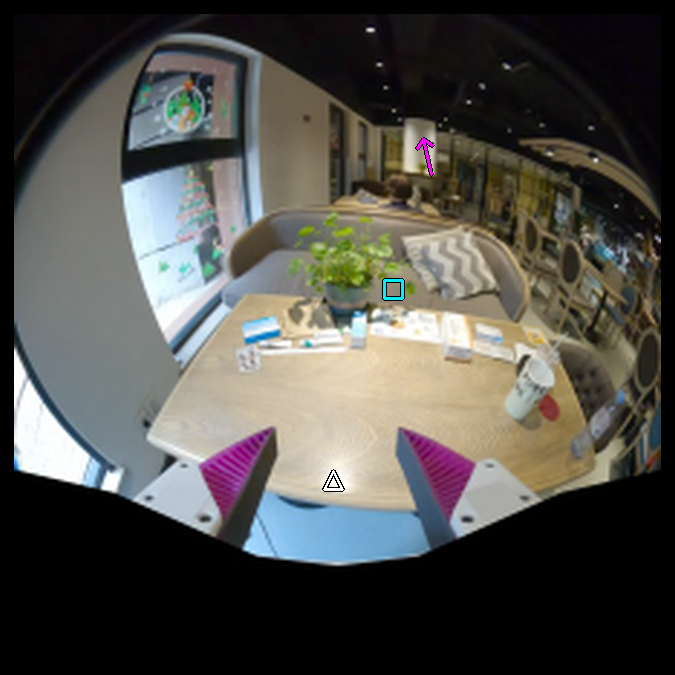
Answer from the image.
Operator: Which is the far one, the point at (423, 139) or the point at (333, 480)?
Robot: the point at (423, 139)
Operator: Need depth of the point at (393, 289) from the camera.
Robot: 1.37m
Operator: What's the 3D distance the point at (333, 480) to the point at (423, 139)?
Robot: 5.56m
